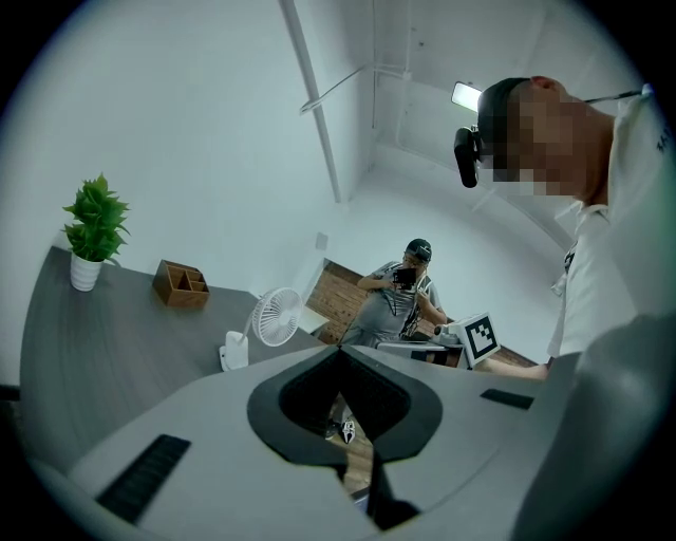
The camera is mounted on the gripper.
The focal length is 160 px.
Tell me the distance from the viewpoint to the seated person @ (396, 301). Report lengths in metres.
Around 0.877 m.
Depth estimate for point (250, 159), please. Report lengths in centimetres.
Around 70.2 cm.
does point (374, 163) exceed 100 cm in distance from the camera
Yes.
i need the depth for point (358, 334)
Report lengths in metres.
Around 0.913 m.
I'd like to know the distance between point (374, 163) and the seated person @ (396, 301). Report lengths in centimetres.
Around 224.4 cm.
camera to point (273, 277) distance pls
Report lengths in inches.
Around 57.2 in.
